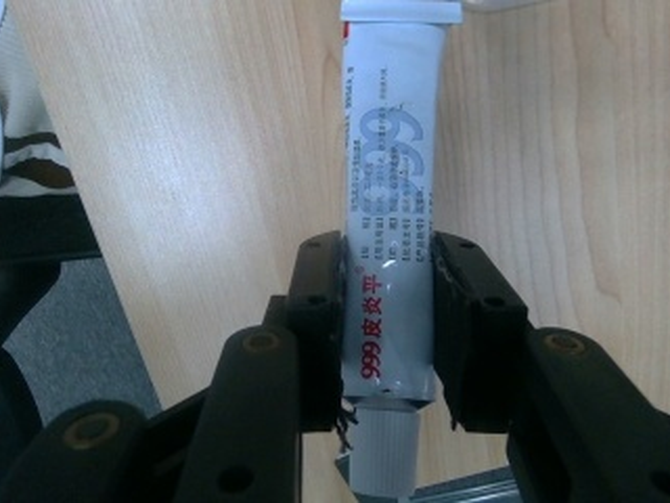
Say the depth of the ribbed cap. If it isn't there, say "none".
9.2 centimetres
What's the distance to pixel (514, 317) from the camera position?
7.4 centimetres
Distance of the white ointment tube at (390, 189) from the lens? If it isn't there, say "none".
9.6 centimetres
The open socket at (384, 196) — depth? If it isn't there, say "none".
none
